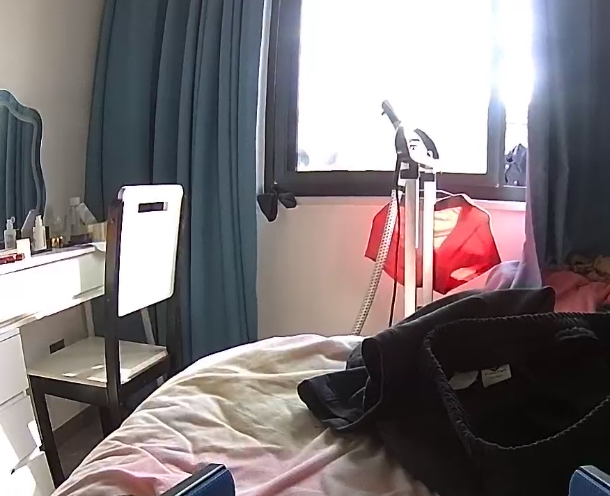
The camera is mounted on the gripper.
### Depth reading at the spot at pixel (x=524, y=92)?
~5.5 ft.

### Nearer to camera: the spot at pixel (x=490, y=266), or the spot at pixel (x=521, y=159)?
The spot at pixel (x=490, y=266).

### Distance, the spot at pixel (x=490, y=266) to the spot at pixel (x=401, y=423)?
~3.7 ft.

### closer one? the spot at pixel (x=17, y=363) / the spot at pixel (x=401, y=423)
The spot at pixel (x=401, y=423).

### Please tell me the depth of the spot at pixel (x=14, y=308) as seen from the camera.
~4.2 ft.

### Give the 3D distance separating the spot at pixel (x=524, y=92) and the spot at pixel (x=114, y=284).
~4.8 ft.

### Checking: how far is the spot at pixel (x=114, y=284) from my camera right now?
~4.6 ft.

